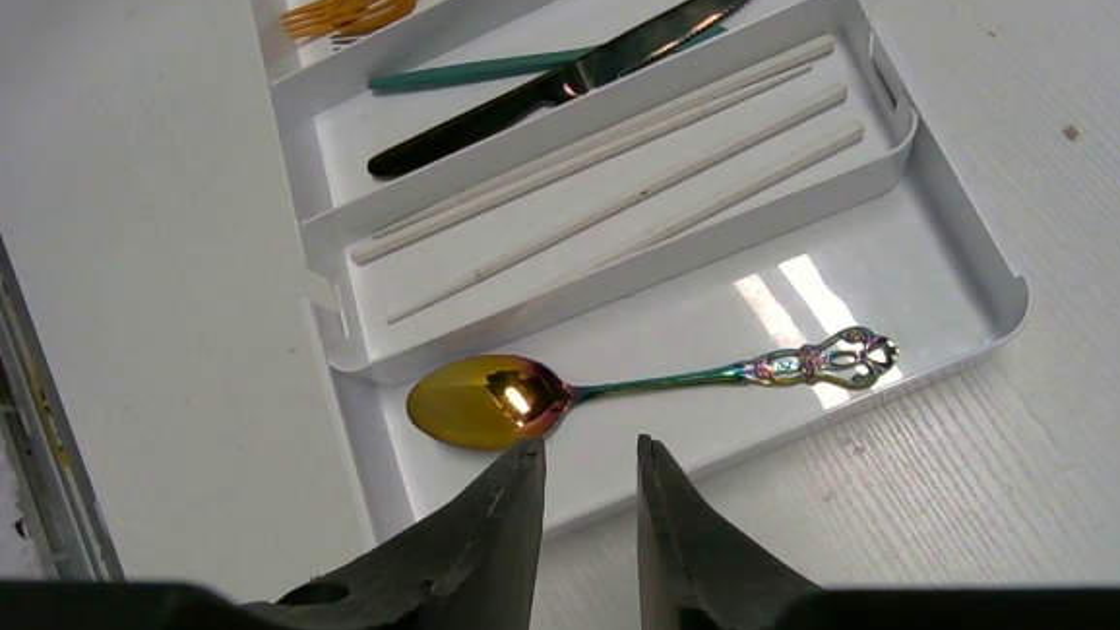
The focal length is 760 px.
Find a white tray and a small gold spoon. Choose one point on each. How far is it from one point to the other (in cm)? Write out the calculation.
White tray: pixel (876, 241), depth: about 31.8 cm
Small gold spoon: pixel (485, 402), depth: about 32.0 cm
Gap across the image: about 17.8 cm
Depth gap = 32.0 - 31.8 = 0.2 cm
Distance = sqrt(gap across the image^2 + depth gap^2) = sqrt(17.8^2 + 0.2^2) = 17.8 cm
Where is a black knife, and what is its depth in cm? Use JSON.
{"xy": [652, 41], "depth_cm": 35.5}
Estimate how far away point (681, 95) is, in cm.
34.7
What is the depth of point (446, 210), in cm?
36.7
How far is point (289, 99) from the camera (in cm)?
38.1
